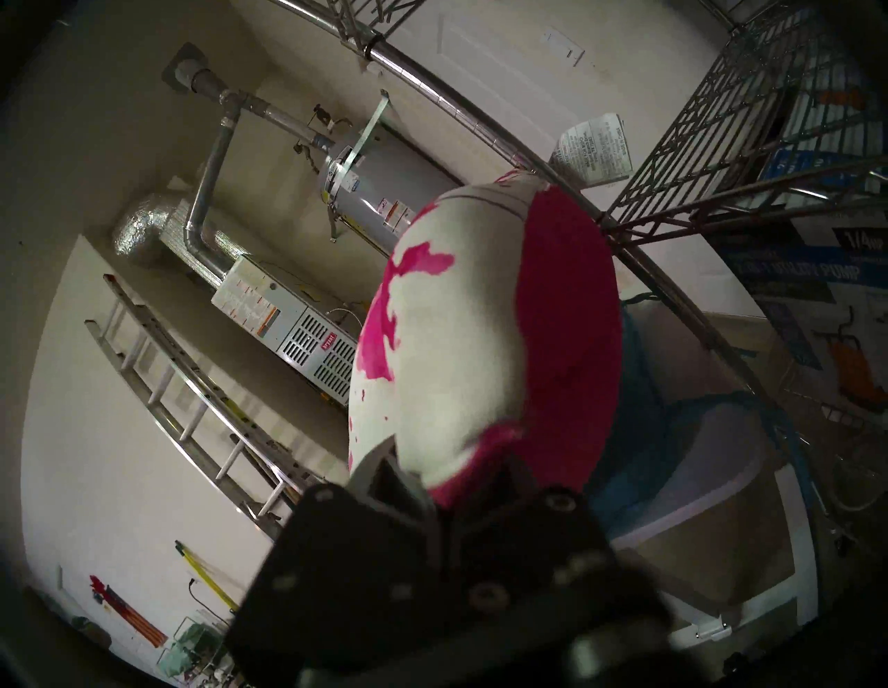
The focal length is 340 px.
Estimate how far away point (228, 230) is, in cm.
213.7
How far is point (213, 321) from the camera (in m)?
2.22
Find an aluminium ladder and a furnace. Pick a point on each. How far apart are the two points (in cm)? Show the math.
Aluminium ladder: pixel (191, 424), depth ≈ 170.2 cm
Furnace: pixel (288, 332), depth ≈ 190.0 cm
Difference across the image ≈ 71.7 cm
Depth difference = 190.0 − 170.2 = 19.8 cm
Straight-line distance = √(difference across the image² + depth difference²) = √(71.7² + 19.8²) = 74.4 cm
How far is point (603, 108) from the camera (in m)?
0.84
